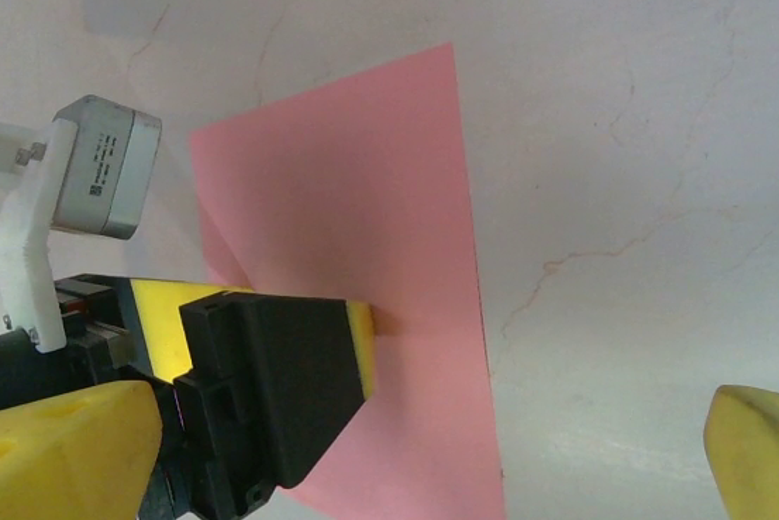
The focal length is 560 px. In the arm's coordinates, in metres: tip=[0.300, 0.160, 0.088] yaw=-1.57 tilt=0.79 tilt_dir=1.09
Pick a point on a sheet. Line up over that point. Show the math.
Sheet: at (358, 197)
Going straight down, the gripper lands at: (622, 308)
Error right in the picture: about -0.107 m
Error up in the picture: about 0.023 m
Picture right, in the arm's axes = (cos(yaw), sin(yaw)) = (cos(-1.57), sin(-1.57)) = (0.001, -1.000)
Picture up, in the arm's axes = (-sin(yaw), cos(yaw)) = (1.000, 0.001)
Move = error right * picture right + error up * picture up = -0.107 * (0.001, -1.000) + 0.023 * (1.000, 0.001) = (0.023, 0.107) m
Target = tip + move = (0.300, 0.160) + (0.023, 0.107) = (0.323, 0.267) m
Distance to move = sqrt(0.023^2 + 0.107^2) = 0.109 m
Lined up to begin with (within 0.02 m)? 0.109 >= 0.02, so no
